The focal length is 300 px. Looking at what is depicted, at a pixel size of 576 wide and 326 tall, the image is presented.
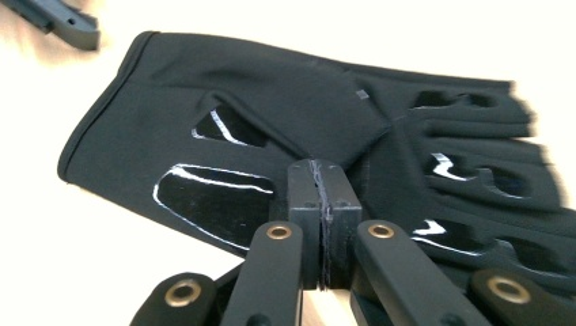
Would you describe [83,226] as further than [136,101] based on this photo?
No

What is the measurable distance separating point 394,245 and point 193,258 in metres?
0.062

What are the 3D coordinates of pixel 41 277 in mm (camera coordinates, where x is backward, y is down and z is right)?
(-112, 44, -94)

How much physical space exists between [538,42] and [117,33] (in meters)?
0.227

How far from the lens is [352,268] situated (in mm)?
75

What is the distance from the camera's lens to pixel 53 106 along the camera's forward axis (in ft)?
0.491

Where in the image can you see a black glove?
(224, 129)

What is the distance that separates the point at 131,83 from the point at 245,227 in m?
0.103

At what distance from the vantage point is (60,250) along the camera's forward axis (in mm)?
116

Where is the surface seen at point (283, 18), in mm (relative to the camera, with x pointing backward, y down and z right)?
(-165, -82, -2)

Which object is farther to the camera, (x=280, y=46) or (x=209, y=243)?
(x=280, y=46)

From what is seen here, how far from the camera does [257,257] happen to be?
0.204 ft

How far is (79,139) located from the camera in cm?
12.6

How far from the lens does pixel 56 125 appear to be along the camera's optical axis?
0.144 metres

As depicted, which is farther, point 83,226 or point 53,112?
point 53,112

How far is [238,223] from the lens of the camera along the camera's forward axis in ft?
0.334

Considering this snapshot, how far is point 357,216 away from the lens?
7.6 cm

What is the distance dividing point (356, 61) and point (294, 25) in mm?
44
